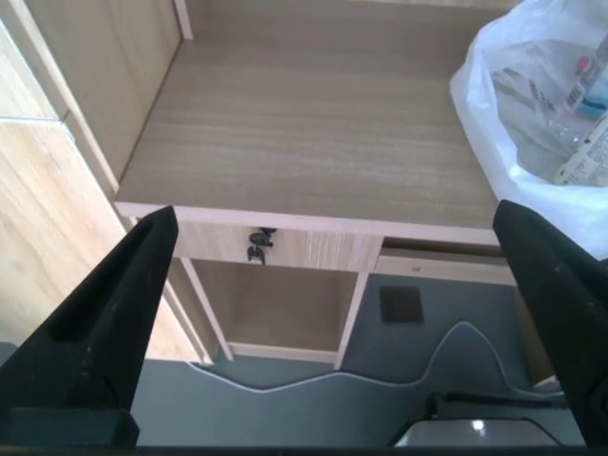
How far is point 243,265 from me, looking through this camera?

103.4 centimetres from the camera.

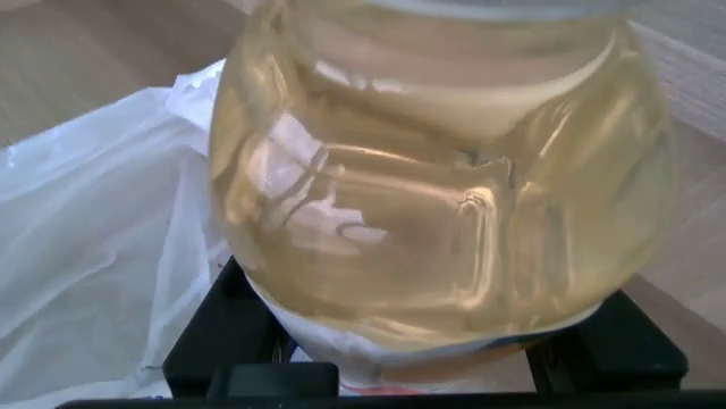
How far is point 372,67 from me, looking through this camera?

18.7 centimetres from the camera.

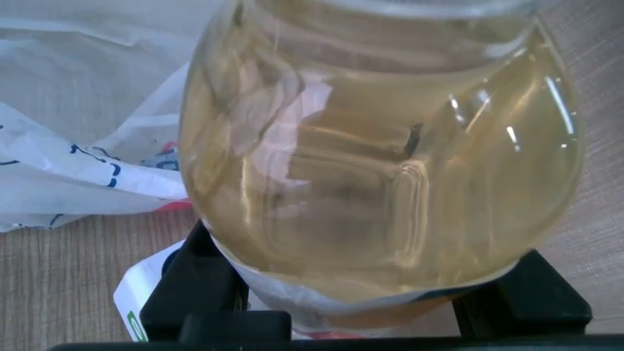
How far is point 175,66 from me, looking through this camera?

24.5 centimetres from the camera.

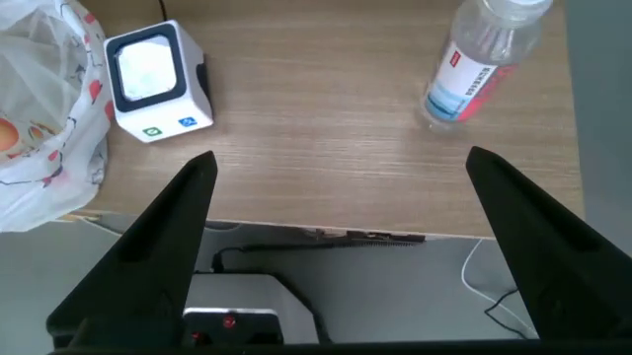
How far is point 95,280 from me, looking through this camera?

7.1 centimetres from the camera.

